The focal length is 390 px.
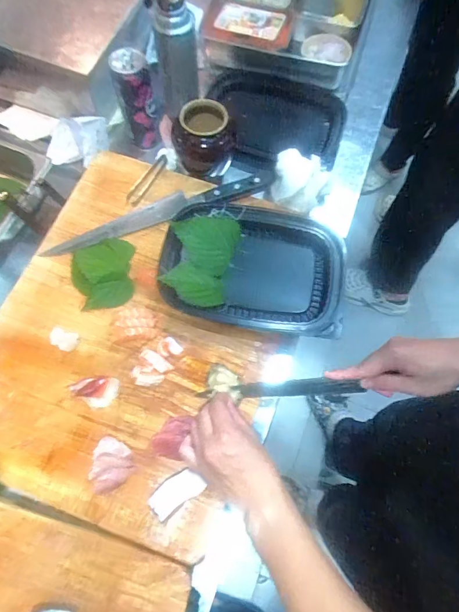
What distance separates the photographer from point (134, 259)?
22.01 inches

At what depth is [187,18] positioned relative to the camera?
1.810ft

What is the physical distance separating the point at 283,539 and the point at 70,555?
243 mm

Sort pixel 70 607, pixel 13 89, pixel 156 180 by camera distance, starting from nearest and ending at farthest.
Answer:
pixel 70 607, pixel 156 180, pixel 13 89

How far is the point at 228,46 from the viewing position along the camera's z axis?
0.673 meters

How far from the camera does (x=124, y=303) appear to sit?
538 mm

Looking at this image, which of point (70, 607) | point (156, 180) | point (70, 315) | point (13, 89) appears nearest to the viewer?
point (70, 607)

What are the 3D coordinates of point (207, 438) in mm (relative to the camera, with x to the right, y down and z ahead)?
(-23, 140, 408)

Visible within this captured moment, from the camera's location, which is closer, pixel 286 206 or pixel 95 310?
pixel 95 310

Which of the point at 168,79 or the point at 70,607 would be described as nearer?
the point at 70,607

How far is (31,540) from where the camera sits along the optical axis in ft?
1.426

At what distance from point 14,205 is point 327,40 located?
607mm

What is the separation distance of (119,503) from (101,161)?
1.635 feet

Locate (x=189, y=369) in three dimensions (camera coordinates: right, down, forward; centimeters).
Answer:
(-5.3, 8.3, 51.0)

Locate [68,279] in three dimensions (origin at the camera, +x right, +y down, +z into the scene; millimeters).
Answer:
(-228, -37, 545)

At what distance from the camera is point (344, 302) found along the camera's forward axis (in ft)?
4.668

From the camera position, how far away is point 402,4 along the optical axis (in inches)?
32.46

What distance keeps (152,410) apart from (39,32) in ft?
1.831

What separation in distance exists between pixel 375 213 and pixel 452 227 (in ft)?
1.026

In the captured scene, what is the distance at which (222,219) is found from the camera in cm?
55.8

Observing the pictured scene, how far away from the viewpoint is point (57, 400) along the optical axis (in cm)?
49.0

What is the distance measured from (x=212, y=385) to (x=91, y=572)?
0.790 ft

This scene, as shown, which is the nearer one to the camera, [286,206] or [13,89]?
[286,206]
